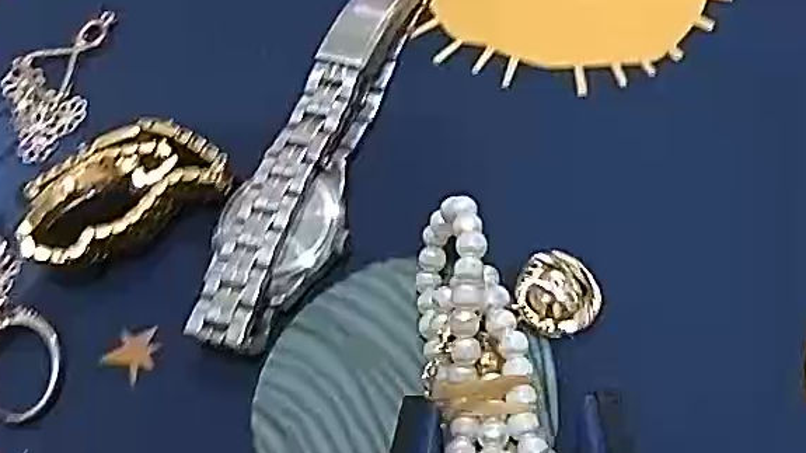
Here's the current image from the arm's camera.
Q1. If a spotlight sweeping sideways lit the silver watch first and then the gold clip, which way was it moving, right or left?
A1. Left.

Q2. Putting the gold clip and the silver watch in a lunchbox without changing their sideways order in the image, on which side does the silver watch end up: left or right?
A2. Right.

